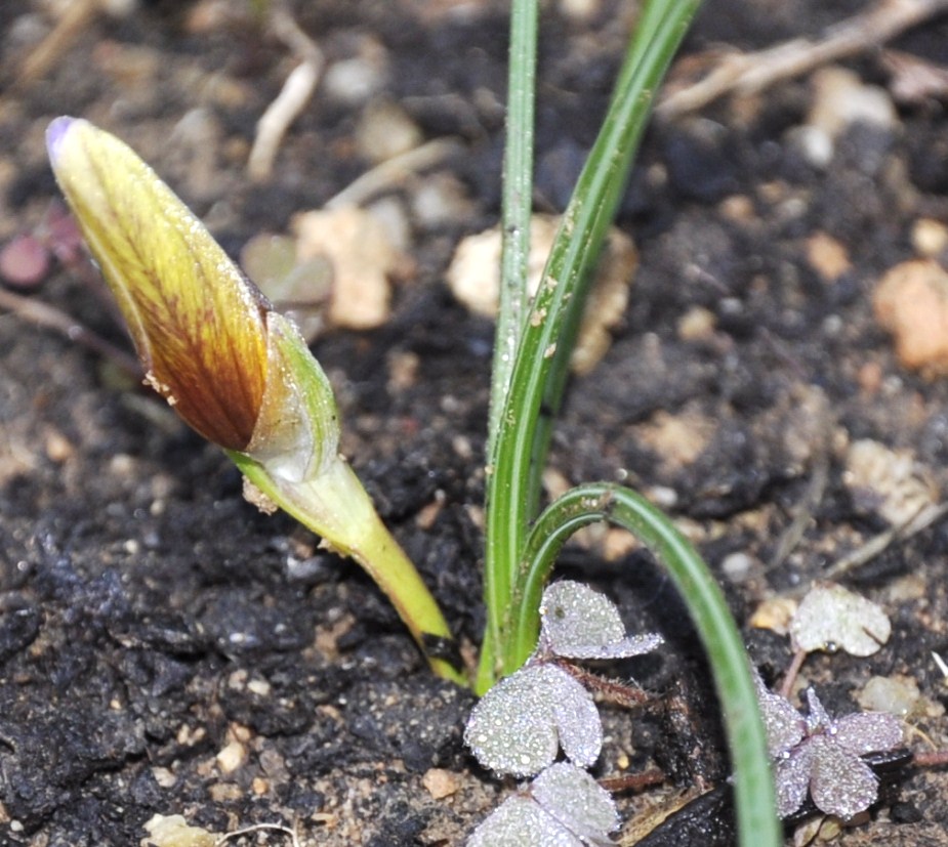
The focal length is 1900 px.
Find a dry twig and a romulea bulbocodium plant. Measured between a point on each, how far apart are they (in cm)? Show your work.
Dry twig: pixel (286, 96), depth ≈ 16.6 cm
Romulea bulbocodium plant: pixel (231, 364), depth ≈ 11.3 cm
Offset across the image ≈ 2.5 cm
Depth offset = 16.6 - 11.3 = 5.3 cm
Straight-line distance = sqrt(offset across the image^2 + depth offset^2) = sqrt(2.5^2 + 5.3^2) = 5.9 cm
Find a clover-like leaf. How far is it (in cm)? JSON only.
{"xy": [824, 754], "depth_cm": 11.7}
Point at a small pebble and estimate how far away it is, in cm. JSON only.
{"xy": [890, 694], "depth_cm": 12.9}
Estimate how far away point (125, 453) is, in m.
0.145
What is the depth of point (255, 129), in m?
0.166
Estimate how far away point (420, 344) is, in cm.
14.8
